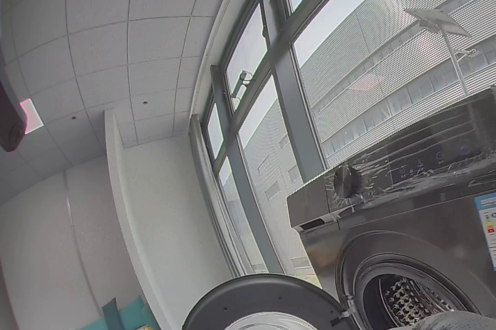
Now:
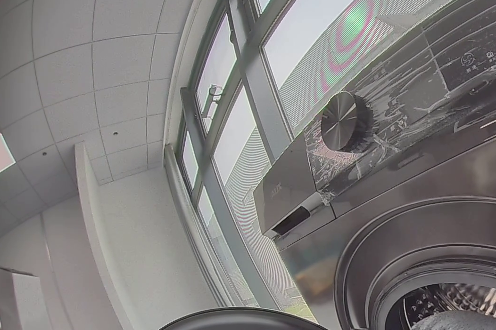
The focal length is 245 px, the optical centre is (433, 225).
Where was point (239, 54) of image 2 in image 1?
[270, 47]
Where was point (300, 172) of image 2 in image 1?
[320, 197]
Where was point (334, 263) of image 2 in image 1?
[337, 251]
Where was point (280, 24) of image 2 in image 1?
[309, 25]
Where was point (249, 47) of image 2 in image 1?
[280, 42]
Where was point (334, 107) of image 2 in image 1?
[341, 172]
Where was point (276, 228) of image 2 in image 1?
[302, 226]
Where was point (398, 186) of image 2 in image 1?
[371, 221]
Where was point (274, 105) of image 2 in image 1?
[300, 100]
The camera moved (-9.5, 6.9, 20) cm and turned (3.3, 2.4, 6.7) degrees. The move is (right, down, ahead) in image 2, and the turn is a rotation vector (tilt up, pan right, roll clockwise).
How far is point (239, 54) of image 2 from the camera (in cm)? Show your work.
Same point in image 1: (270, 47)
Lens distortion: too large to triangulate
Depth by eye ≈ 104.3 cm
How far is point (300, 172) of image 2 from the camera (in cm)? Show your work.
Same point in image 1: (320, 197)
Lens distortion: too large to triangulate
Depth by eye ≈ 28.7 cm
